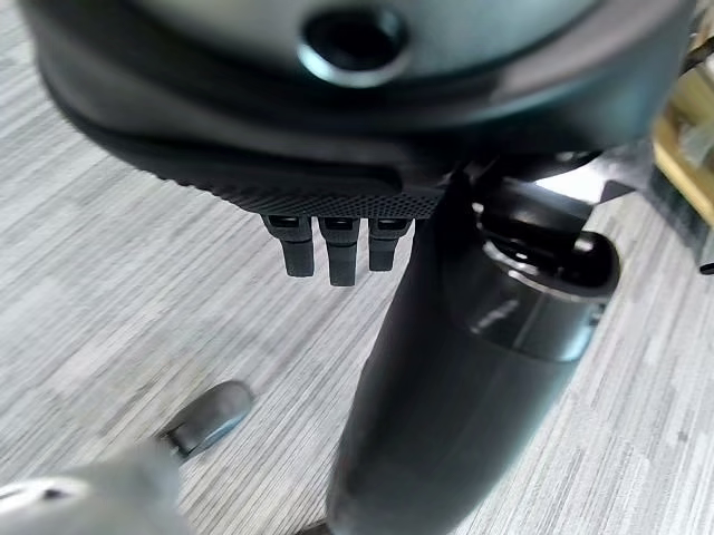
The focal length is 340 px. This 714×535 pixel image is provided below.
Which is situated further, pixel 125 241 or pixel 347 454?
pixel 125 241

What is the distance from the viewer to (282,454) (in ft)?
1.766

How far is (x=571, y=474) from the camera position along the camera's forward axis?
720mm

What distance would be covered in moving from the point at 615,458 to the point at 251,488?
31.13 inches

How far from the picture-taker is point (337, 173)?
2.46 inches

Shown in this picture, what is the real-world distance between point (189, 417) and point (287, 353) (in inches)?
6.45

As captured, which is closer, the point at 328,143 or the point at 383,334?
the point at 328,143

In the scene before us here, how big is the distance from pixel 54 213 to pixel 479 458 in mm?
689

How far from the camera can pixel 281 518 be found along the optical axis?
52.0 cm

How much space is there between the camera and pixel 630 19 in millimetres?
40

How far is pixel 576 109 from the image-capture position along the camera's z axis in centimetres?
4.8

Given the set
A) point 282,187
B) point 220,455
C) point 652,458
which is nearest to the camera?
point 282,187

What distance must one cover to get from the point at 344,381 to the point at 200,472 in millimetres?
248

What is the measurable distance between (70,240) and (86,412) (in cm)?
25.6

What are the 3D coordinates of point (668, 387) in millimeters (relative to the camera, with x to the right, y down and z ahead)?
(777, 282, 885)

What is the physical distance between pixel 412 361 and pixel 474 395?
0.042ft

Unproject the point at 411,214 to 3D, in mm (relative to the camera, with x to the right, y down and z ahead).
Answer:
(9, -16, 82)

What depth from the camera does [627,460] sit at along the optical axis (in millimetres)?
787

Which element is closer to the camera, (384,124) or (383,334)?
(384,124)

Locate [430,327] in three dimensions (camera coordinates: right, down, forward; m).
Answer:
(0.011, 0.009, 0.063)

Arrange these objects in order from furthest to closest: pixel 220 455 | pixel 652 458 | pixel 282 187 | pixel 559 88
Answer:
pixel 652 458 → pixel 220 455 → pixel 282 187 → pixel 559 88

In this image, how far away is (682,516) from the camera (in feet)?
2.695

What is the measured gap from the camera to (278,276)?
58.9 cm
